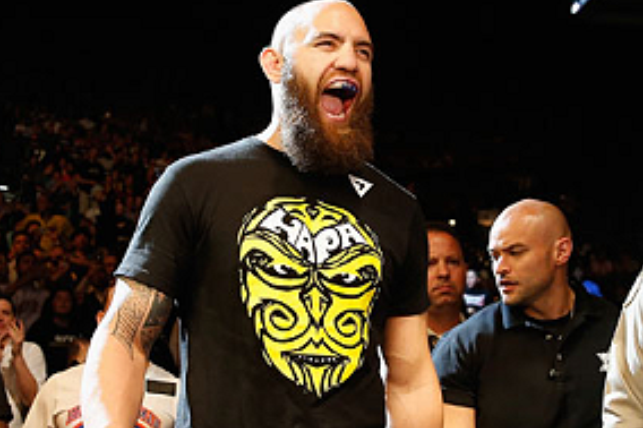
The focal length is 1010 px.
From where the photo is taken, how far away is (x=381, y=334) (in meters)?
2.73

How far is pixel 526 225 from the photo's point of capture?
3.91m

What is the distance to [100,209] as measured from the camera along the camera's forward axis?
1032 centimetres

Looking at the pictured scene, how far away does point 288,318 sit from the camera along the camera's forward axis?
251cm

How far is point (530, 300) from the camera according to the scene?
3.86 metres

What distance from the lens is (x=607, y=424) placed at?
3.17m

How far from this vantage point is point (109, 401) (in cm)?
239

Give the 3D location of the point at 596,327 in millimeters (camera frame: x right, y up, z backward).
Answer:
(1052, -433, -3857)

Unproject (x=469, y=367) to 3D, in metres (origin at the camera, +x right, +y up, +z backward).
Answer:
(0.56, -0.58, -3.78)

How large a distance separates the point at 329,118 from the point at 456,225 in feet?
31.2

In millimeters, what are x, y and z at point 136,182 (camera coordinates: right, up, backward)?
(-1988, 333, -11020)

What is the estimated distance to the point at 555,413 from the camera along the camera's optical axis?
3.66 meters

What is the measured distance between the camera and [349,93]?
2.76 meters
